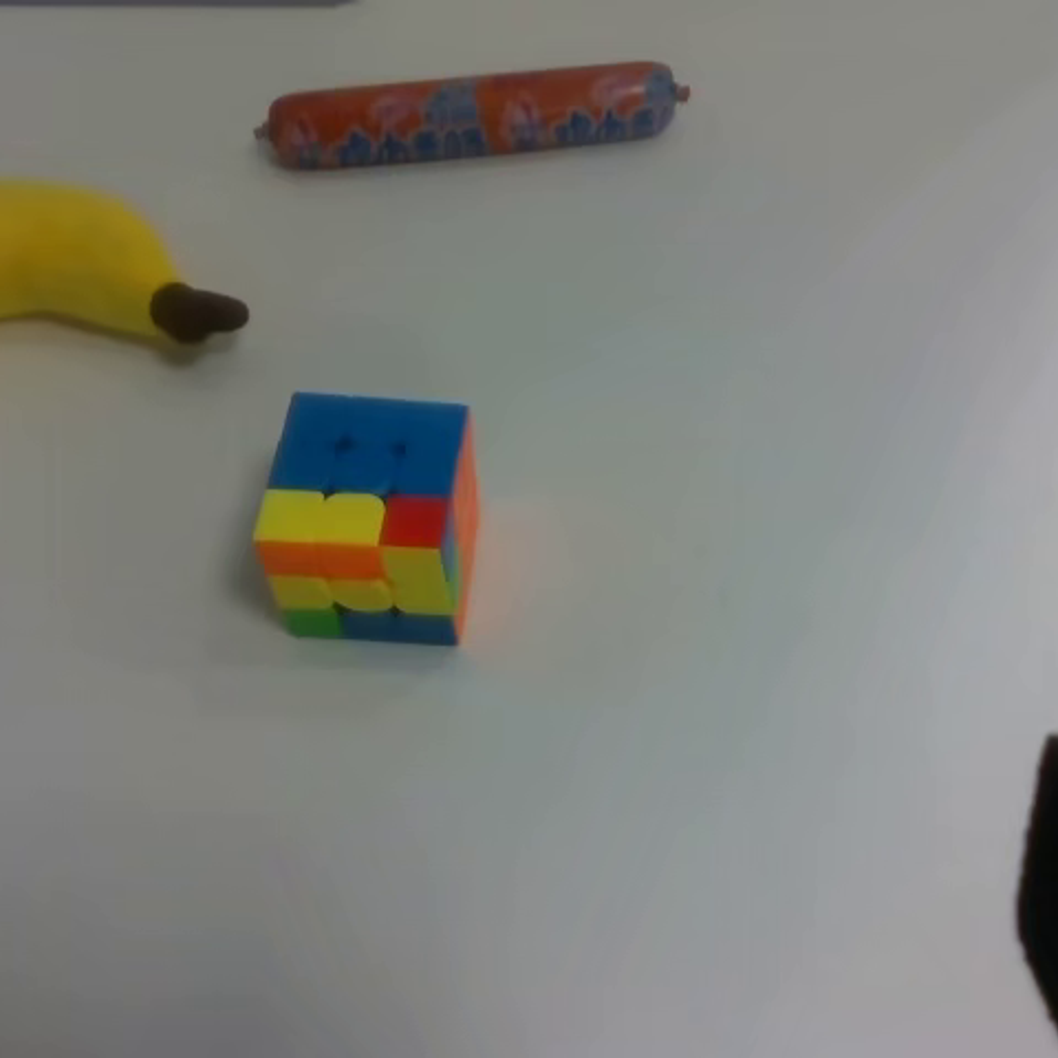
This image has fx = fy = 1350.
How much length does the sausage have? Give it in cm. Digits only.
20.3
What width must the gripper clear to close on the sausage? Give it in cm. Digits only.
3.5
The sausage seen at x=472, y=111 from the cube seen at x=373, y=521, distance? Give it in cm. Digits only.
29.5
